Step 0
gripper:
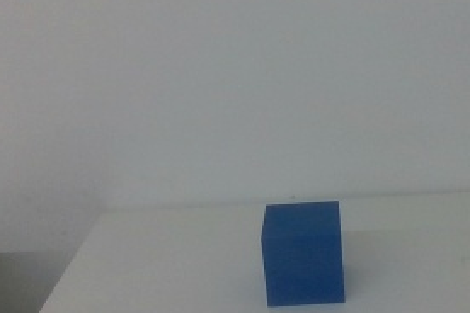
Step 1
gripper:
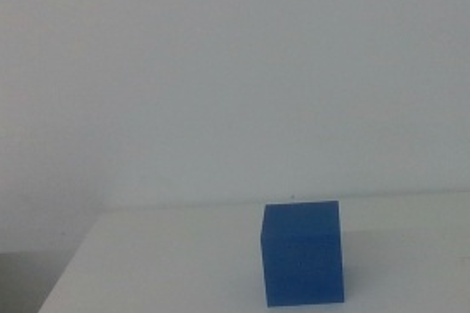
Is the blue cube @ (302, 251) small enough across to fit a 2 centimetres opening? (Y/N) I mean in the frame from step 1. N
